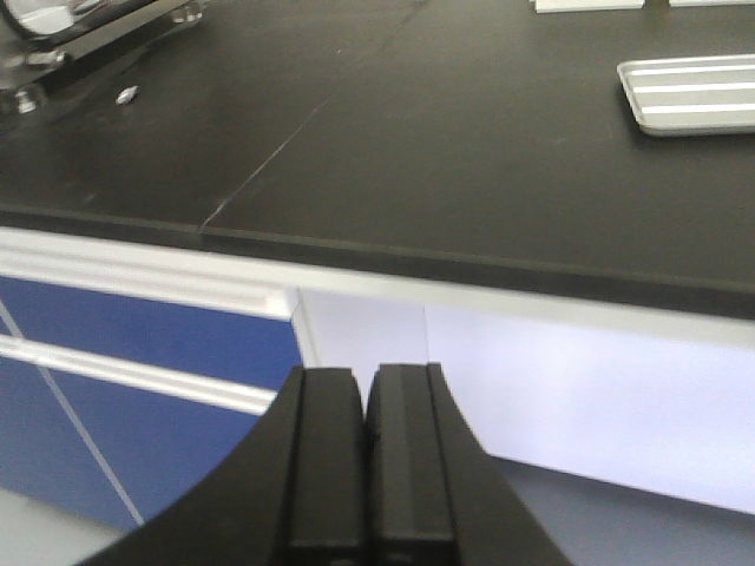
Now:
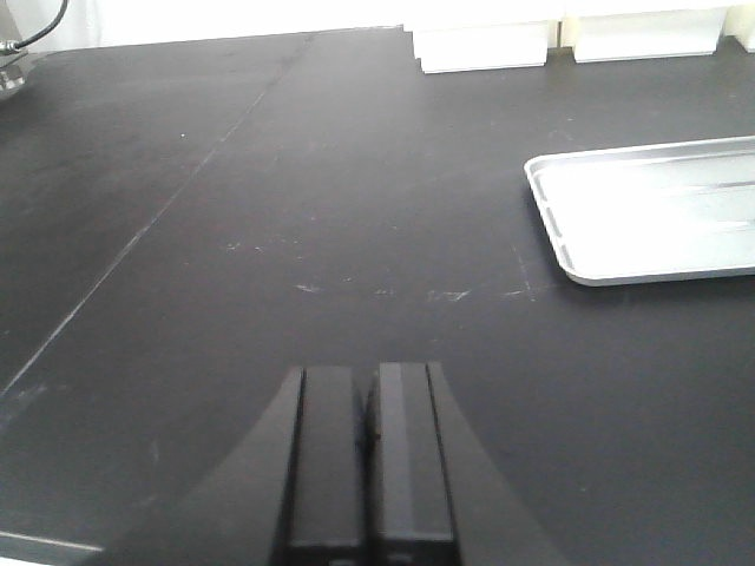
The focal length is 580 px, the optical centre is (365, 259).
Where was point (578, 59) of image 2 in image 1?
[673, 4]
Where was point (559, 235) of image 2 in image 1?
[640, 108]
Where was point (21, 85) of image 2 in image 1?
[200, 18]
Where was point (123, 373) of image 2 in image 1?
[322, 174]
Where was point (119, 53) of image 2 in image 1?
out of view
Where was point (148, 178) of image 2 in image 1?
[317, 77]
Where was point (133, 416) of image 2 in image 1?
[334, 193]
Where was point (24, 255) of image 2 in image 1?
[236, 116]
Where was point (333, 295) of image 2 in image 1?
[464, 140]
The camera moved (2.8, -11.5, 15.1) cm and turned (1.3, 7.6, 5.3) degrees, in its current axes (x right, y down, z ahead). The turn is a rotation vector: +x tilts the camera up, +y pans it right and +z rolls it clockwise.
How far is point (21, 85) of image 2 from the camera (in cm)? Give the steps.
Same point in image 1: (200, 18)
Lens distortion: small
Without the rotation = (200, 18) rotated by (-1.3, -7.6, -5.3) degrees = (93, 42)
Disparity in x = 93 - 21 = 72 px
Pixels from centre = 93 - 365 = -272 px
Depth = (focal length * move right - pixels from centre * move ahead) / disparity = (580 * 2.8 - (-272) * 15.1) / 72 = (1624 - (-4107.2)) / 72 = 5731.2 / 72 = 79.6 cm
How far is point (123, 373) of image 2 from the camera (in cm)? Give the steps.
Same point in image 1: (322, 174)
Lens distortion: small
Without the rotation = (322, 174) rotated by (-1.3, -7.6, -5.3) degrees = (237, 194)
Disparity in y = 194 - 373 = -179 px
Pixels from centre = 194 - 259 = -65 px
Depth = (focal length * move down - pixels from centre * move ahead) / disparity = (580 * (-11.5) - (-65) * 15.1) / (-179) = (-6670 - (-981.5)) / (-179) = -5688.5 / (-179) = 31.8 cm
